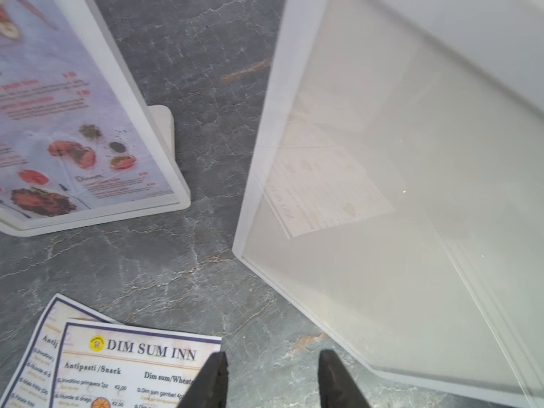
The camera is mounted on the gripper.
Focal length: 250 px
how far away is the framed SPECIAL MENU sheet near (x=20, y=117) from the camera in this shot
I need it in inches. Leave out the unit. -> 5.7
What advance is still needed to bring the fingertips level with the plain white holder near (x=411, y=195)? I need it in inches. Leave out the unit. -> 0.5
Checking alignment with the framed SPECIAL MENU sheet near (x=20, y=117): does the arm go left or right? -> left
Relative to the gripper's current aim, how far over and up or down is the plain white holder near (x=411, y=195)? I need it in inches. -> 1.8 right, 2.3 up
